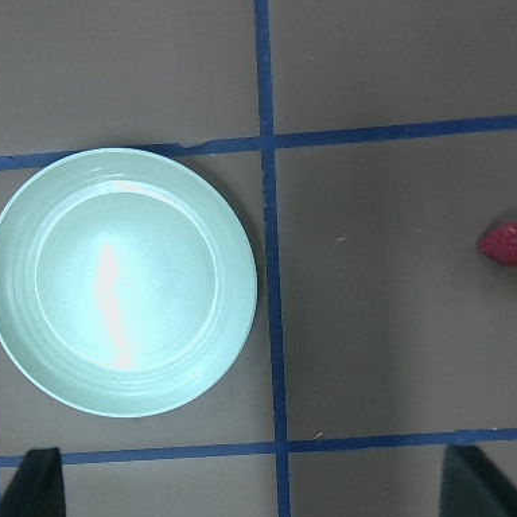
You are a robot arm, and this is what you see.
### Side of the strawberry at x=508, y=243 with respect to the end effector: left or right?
Right.

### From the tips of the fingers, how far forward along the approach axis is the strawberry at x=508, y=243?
Approximately 29.3cm.

